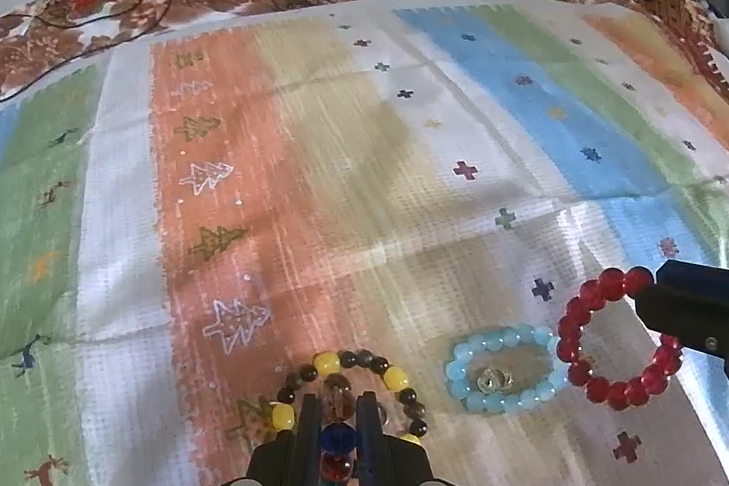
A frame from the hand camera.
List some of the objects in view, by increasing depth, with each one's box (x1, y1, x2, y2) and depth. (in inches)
light blue bead bracelet: [444, 324, 568, 413]; 9.3 in
silver ring: [476, 367, 513, 394]; 9.3 in

